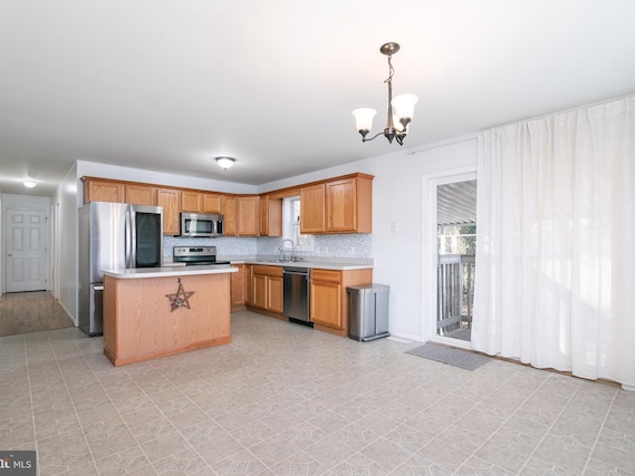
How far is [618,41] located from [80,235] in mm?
6134

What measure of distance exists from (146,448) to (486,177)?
3.83 metres

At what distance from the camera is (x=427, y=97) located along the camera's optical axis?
9.87 ft

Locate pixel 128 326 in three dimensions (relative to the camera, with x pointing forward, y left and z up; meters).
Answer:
(3.50, 1.89, -0.88)

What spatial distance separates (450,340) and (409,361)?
2.94ft

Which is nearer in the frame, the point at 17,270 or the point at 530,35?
the point at 530,35

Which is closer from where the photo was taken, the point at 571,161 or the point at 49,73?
the point at 49,73

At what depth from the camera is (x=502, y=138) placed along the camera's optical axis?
368 cm

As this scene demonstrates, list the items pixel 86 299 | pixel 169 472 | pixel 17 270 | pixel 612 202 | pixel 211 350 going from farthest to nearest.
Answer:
1. pixel 17 270
2. pixel 86 299
3. pixel 211 350
4. pixel 612 202
5. pixel 169 472

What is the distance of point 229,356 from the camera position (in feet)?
12.2

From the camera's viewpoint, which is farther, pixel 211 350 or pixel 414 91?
pixel 211 350

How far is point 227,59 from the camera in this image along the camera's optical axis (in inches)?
93.6

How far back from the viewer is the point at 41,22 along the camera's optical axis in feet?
6.51

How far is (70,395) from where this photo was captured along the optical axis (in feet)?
9.03

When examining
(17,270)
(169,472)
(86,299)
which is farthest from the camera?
(17,270)

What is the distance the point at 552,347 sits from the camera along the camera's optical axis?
10.8 ft

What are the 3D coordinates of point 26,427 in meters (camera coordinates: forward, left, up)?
(2.27, 1.90, -1.23)

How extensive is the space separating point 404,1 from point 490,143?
7.94ft

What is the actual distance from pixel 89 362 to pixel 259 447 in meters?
2.43

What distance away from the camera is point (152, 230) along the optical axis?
5.12m

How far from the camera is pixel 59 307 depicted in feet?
21.8

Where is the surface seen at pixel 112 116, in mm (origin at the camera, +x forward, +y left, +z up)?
(3406, 2006, 1187)

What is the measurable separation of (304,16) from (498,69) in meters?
1.50
